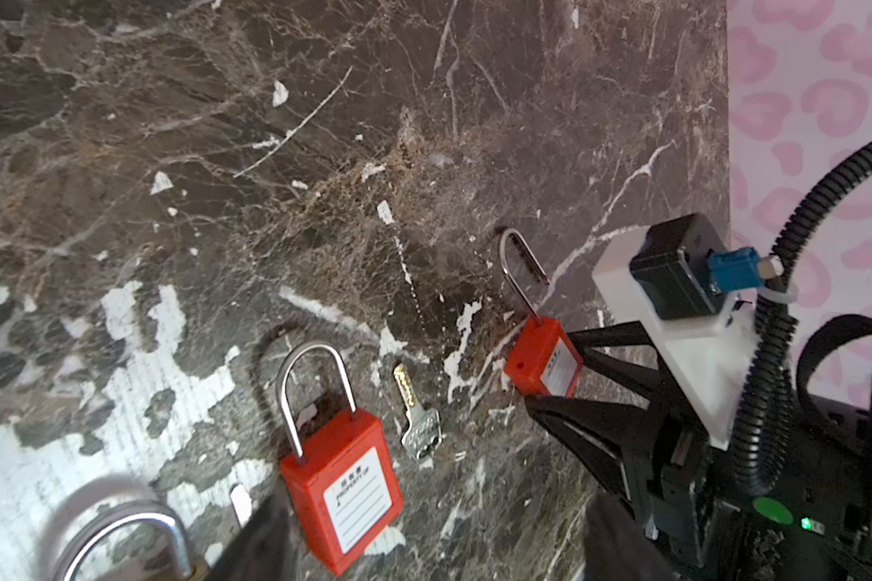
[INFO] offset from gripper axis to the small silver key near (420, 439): left by 4 mm / down by 127 mm
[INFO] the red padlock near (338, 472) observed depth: 213 mm
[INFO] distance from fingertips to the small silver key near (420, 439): 185 mm
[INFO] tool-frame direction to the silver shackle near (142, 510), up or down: down
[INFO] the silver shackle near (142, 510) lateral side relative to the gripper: left
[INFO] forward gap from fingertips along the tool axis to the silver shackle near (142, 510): 54 mm
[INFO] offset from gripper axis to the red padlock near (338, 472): left by 35 mm / down by 92 mm
